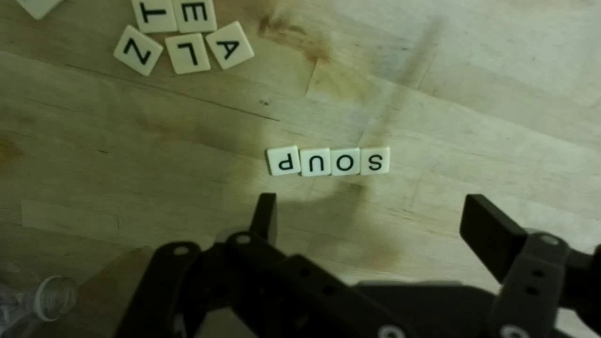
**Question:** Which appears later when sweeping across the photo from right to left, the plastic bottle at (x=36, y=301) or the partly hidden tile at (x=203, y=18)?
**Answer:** The plastic bottle.

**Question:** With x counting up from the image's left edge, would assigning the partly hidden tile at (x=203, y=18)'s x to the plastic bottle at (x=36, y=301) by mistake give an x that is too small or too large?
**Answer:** Too large.

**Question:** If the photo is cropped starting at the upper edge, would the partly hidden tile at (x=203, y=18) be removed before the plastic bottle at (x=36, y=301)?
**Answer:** Yes.

